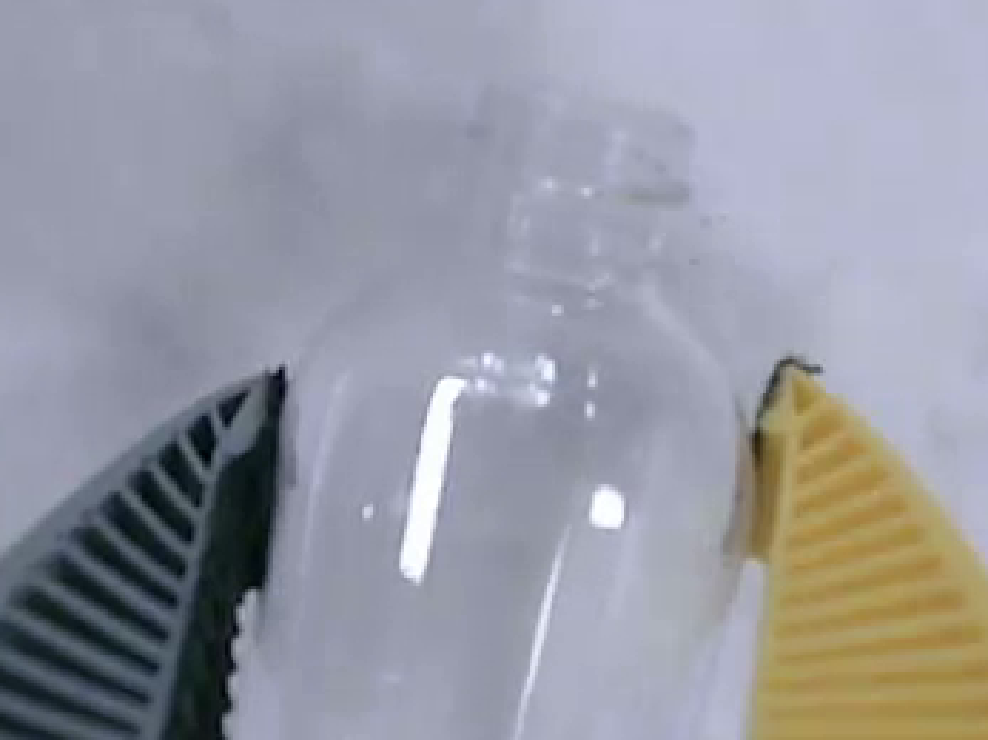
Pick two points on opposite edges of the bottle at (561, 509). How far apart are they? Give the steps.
Actual size ~ 4.2 cm
Endpoints: (287, 475), (742, 533)
Size in pixels = sqrt((742 - 287)**2 + (533 - 475)**2) = 459 px
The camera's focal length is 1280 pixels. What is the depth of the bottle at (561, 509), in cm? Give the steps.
Depth = focal length * actual size / size in pixels = 1280 * 4.2 / 459 = 11.7 cm
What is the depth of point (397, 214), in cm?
13.0
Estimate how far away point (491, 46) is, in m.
0.127
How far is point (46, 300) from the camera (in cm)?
13.2
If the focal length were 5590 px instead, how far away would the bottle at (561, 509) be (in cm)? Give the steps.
Depth = focal length * actual size / size in pixels = 5590 * 4.2 / 459 = 51.2 cm
